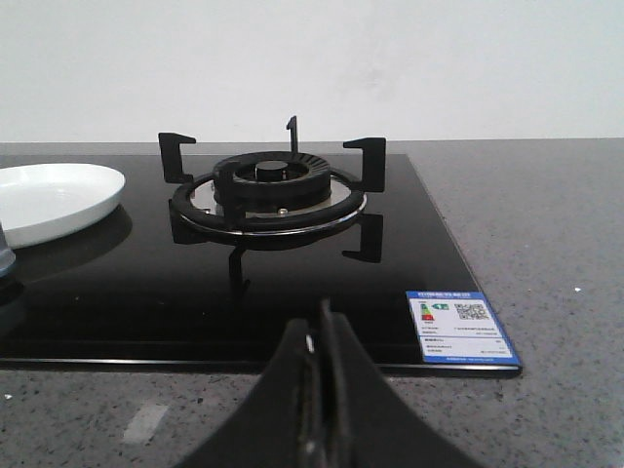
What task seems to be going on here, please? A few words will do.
Possibly a kitchen task at a stove
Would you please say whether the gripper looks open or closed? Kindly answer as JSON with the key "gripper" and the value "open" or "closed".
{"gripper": "closed"}
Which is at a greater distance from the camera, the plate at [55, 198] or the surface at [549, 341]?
plate at [55, 198]
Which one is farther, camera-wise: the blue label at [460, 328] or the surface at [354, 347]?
blue label at [460, 328]
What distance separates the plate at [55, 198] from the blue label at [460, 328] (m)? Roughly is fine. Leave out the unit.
0.39
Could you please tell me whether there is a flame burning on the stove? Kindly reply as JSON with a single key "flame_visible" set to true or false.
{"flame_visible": false}
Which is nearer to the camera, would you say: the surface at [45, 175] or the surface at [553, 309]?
surface at [553, 309]
